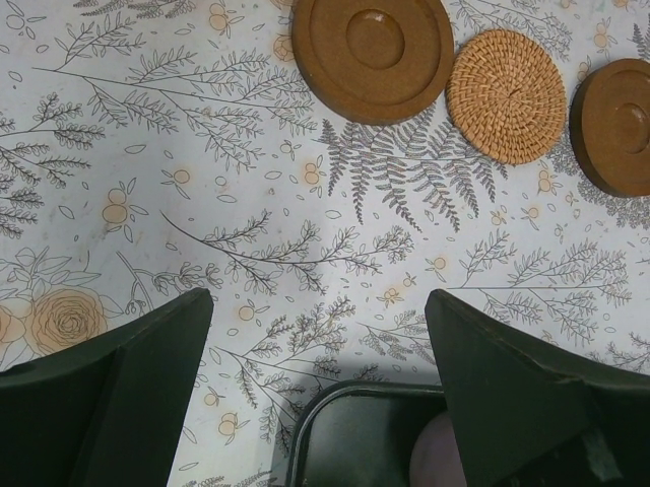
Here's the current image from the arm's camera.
* **camera-to-pixel (280, 344) distance:** 24.4 centimetres.
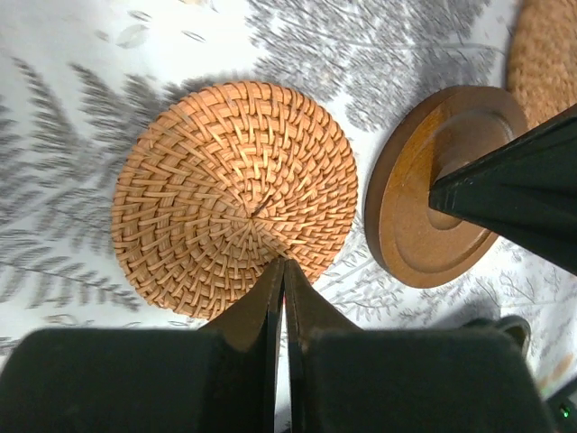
* **camera-to-pixel (451, 49) distance:** 15.9 centimetres.
